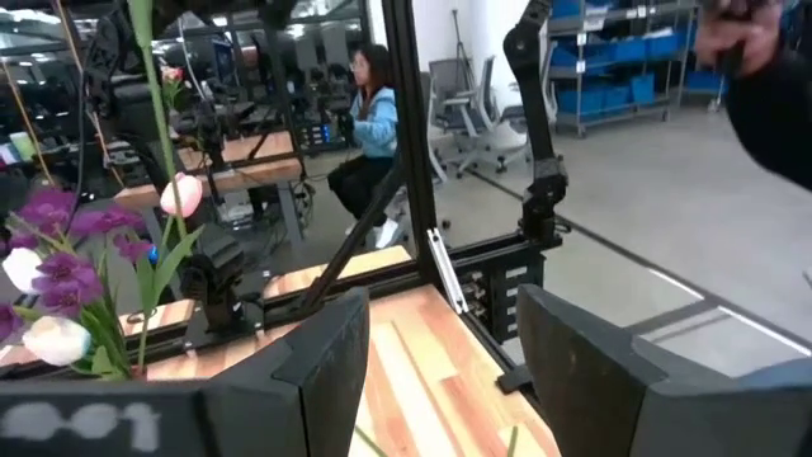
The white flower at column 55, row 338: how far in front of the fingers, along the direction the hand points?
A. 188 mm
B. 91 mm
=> A.
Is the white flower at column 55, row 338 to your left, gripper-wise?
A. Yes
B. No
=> A.
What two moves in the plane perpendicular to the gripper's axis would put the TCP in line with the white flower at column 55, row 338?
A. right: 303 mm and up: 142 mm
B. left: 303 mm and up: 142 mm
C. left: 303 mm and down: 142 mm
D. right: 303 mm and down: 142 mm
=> C.
